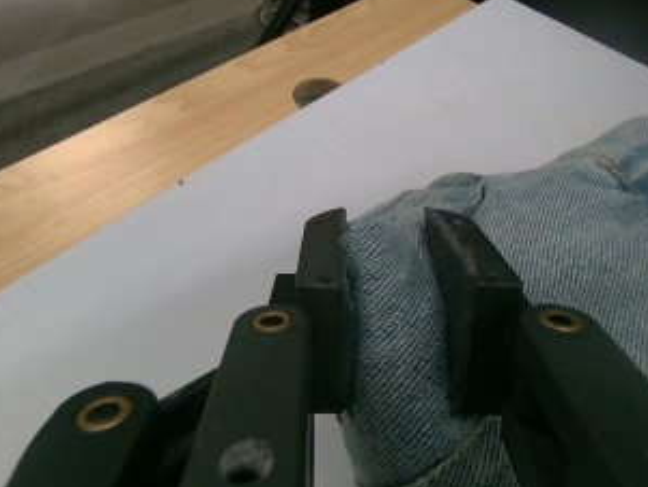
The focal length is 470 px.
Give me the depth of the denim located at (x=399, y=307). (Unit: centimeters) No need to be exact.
9cm

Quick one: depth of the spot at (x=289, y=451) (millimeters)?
50mm

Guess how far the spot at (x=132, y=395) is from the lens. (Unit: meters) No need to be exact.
0.06m

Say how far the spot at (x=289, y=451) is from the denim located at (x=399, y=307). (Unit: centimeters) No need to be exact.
5cm

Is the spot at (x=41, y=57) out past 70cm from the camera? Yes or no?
yes

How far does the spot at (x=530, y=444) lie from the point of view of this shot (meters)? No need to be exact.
0.06m

